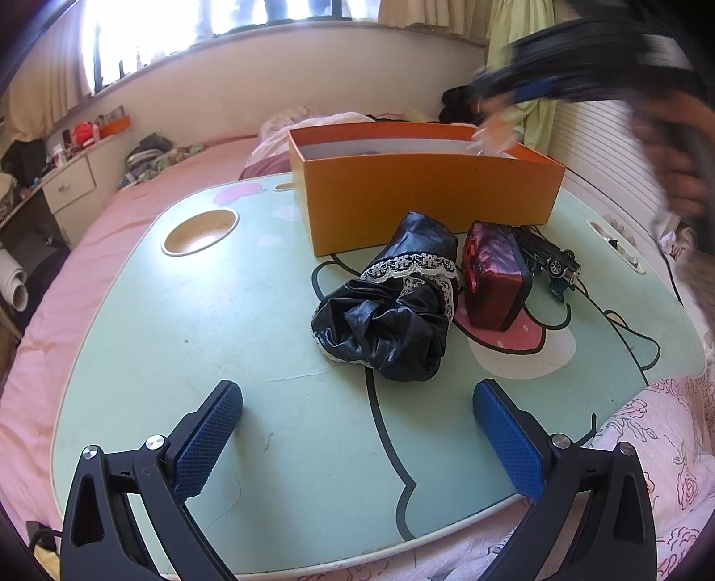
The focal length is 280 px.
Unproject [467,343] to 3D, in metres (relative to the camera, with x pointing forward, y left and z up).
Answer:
(0.132, -0.060, -0.019)

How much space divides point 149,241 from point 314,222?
0.597 ft

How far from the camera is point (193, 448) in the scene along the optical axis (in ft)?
0.21

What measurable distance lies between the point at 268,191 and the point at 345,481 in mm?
269

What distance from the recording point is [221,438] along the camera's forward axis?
0.08 m

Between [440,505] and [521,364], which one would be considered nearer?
[440,505]

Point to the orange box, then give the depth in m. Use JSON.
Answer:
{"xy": [425, 197], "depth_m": 0.166}

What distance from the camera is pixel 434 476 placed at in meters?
0.09

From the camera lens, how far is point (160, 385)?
0.11m

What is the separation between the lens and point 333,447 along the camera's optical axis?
0.325 ft

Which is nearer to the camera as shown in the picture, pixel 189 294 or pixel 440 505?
pixel 440 505

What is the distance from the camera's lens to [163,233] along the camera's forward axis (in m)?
0.22

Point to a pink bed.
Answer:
(90,250)

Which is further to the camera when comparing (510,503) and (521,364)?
(521,364)

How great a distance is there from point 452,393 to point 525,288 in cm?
6.2

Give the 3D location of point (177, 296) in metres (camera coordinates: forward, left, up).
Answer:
(0.157, 0.117, 0.007)

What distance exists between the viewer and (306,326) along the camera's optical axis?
0.463 feet

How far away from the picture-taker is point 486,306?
0.417 ft

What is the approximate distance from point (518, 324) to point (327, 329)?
4.34 inches
